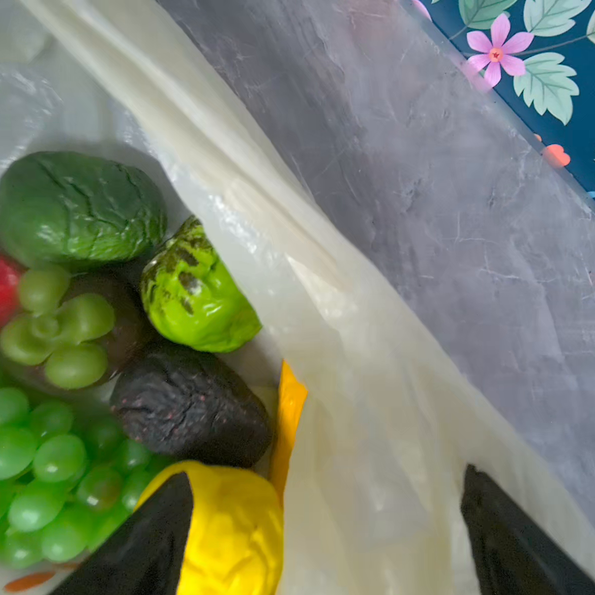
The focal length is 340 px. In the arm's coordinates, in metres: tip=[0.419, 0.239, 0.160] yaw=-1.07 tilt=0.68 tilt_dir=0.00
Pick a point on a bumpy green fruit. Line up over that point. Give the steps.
Bumpy green fruit: at (200, 312)
Going straight down, the gripper lands at: (256, 414)
Error right in the image ≈ -0.032 m
Error up in the image ≈ 0.050 m
Image right, in the arm's axes = (cos(yaw), sin(yaw)) = (cos(-1.07), sin(-1.07)) = (0.480, -0.877)
Image up, in the arm's axes = (-sin(yaw), cos(yaw)) = (0.877, 0.480)
Move = error right · image right + error up · image up = -0.032 · (0.480, -0.877) + 0.050 · (0.877, 0.480) = (0.028, 0.052) m
New position = tip + move = (0.419, 0.239) + (0.028, 0.052) = (0.447, 0.291) m
Length of the move = √(0.028² + 0.052²) = 0.059 m
Lined up before the move (within 0.02 m)? 0.059 ≥ 0.02, so no
